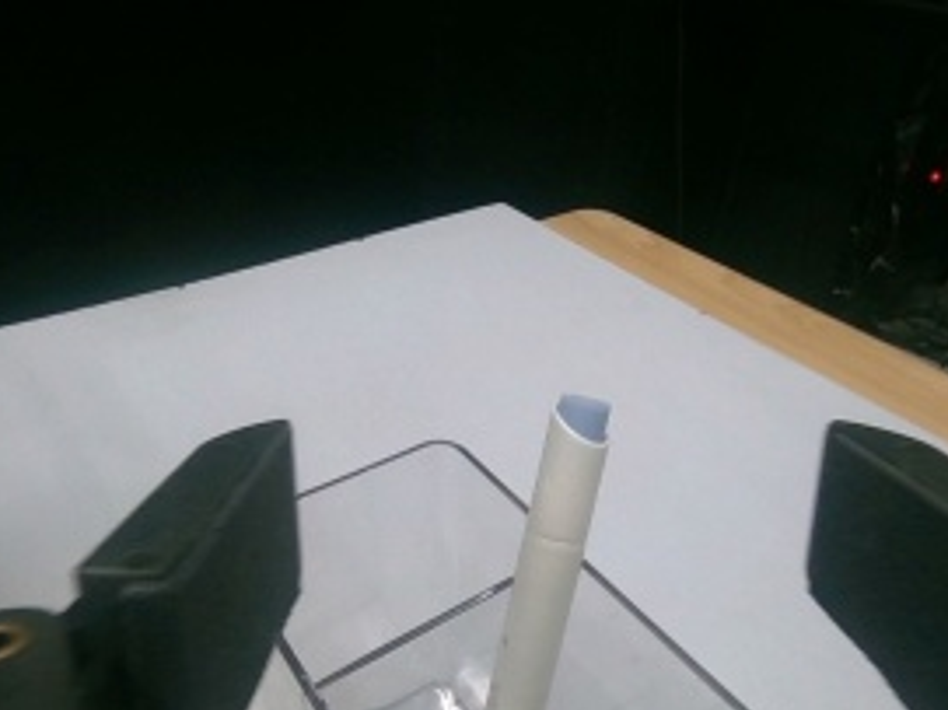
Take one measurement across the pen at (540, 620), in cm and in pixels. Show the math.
Actual span ≈ 1.2 cm
Edge pixels: (509, 614), (563, 626)
Span in the image = √((563 − 509)² + (626 − 614)²) = 55 px
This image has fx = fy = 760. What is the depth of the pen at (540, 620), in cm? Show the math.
Depth = focal length × actual span / span in the image = 760 × 1.2 / 55 = 16.6 cm
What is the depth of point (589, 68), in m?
1.23
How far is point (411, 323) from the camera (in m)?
0.45
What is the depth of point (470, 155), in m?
1.11
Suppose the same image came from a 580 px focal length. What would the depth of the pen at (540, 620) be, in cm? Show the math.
Depth = focal length × actual span / span in the image = 580 × 1.2 / 55 = 12.7 cm
